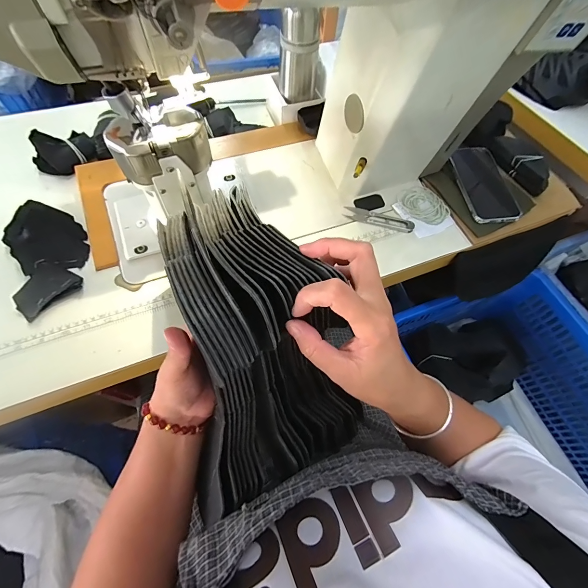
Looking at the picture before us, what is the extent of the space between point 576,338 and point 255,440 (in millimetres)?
751

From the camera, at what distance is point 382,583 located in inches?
7.79

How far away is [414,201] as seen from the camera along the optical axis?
53.9 cm

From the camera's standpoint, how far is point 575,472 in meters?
0.789

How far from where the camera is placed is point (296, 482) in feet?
0.840

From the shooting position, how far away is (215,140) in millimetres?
545

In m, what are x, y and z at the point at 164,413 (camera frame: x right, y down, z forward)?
(-0.119, 0.109, 0.297)

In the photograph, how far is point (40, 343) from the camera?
0.407 meters

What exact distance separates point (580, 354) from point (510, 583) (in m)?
0.717

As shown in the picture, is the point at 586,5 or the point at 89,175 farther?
the point at 89,175

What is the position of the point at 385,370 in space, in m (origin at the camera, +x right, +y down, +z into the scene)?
(0.068, 0.056, 0.234)

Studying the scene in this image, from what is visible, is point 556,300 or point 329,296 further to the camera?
point 556,300

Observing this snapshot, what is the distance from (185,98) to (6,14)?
149mm

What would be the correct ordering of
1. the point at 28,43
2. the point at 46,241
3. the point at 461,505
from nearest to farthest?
1. the point at 28,43
2. the point at 461,505
3. the point at 46,241

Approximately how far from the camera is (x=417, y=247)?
506 mm

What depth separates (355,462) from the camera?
26.2 cm

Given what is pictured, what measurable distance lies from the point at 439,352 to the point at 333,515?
1.967 ft

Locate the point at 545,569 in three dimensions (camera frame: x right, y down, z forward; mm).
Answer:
(148, 161, 189)

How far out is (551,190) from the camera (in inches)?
21.22

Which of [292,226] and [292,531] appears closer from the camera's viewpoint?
[292,531]

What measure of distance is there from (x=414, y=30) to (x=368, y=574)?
1.450 feet

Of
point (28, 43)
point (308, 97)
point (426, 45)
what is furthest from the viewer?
point (308, 97)

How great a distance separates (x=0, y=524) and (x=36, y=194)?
478 millimetres
